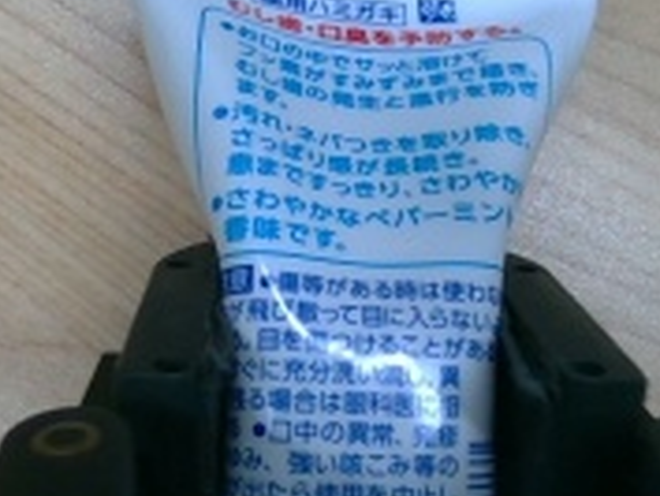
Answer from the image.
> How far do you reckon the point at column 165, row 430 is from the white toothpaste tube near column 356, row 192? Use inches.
About 1.2 in
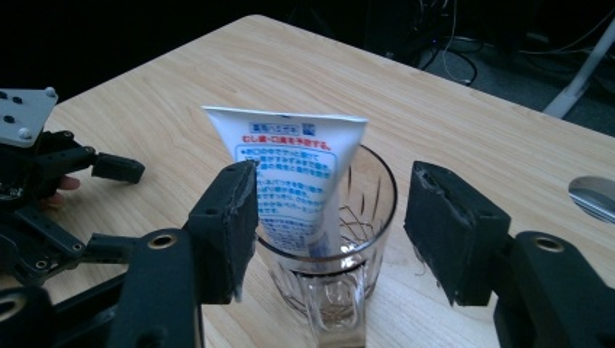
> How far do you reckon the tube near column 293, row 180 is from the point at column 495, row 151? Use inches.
About 9.9 in
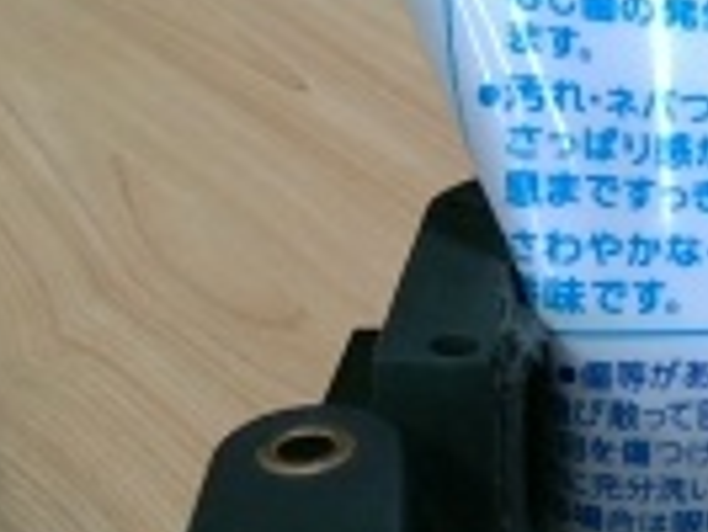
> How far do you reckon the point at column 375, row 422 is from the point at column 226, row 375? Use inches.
About 9.3 in
